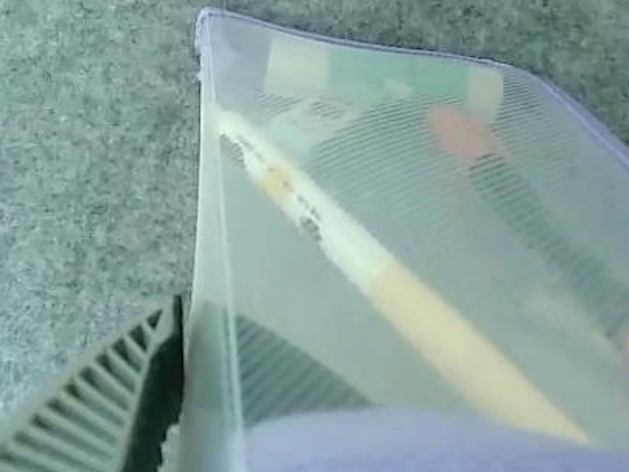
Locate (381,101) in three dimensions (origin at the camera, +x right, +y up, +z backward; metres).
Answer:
(0.023, 0.047, -0.246)

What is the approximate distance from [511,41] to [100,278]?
17.9 cm

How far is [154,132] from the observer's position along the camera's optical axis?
0.839ft

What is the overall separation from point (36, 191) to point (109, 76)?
0.051 meters

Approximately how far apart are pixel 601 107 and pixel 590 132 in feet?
0.039

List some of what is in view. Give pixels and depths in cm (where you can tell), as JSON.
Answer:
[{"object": "yellow pencil", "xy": [413, 298]}, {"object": "small green-and-white block", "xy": [367, 81], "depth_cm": 25.0}]

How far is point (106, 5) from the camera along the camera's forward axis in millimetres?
248

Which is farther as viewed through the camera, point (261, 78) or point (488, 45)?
point (488, 45)

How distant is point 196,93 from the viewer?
25.6 centimetres

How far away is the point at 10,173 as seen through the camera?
9.82 inches

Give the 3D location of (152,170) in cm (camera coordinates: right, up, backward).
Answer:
(-6.0, 2.5, -25.7)

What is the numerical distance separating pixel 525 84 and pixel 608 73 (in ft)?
0.108

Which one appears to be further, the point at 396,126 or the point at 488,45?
the point at 488,45

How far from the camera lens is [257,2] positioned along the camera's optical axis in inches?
10.09

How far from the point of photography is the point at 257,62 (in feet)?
0.814

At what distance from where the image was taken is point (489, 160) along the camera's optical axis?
0.246 meters

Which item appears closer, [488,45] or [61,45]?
[61,45]

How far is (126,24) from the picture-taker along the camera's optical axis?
250mm
